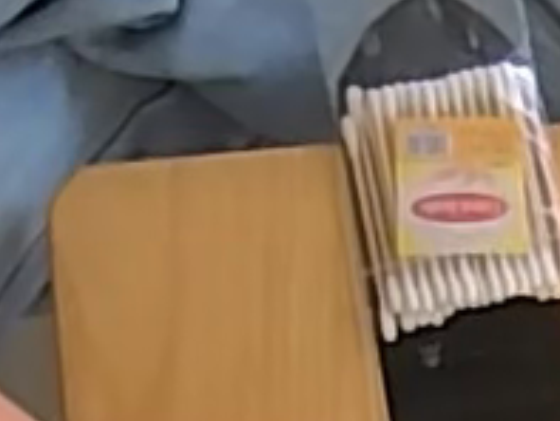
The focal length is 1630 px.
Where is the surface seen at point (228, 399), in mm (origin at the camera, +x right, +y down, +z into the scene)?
(-15, 55, 472)

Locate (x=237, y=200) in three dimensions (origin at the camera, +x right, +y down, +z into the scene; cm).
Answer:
(-1.3, -0.3, 48.9)

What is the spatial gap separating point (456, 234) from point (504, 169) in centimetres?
2.5

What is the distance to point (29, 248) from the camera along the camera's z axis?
20.53 inches

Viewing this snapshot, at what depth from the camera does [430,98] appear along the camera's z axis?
0.490m

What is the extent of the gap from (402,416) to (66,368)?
0.098 metres

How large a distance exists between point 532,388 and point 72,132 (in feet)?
0.558

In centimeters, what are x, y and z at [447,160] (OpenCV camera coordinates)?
(5.0, -1.5, 48.6)

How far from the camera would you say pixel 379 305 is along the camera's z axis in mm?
480

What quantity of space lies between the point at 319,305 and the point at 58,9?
11.6 centimetres

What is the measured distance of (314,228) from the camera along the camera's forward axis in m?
0.487

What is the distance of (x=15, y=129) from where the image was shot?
1.687ft

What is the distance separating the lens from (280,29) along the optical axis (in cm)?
52.5

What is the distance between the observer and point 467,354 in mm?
478

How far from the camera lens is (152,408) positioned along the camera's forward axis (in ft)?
1.550

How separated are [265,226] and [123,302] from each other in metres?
0.048

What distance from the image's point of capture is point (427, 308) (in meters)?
0.478
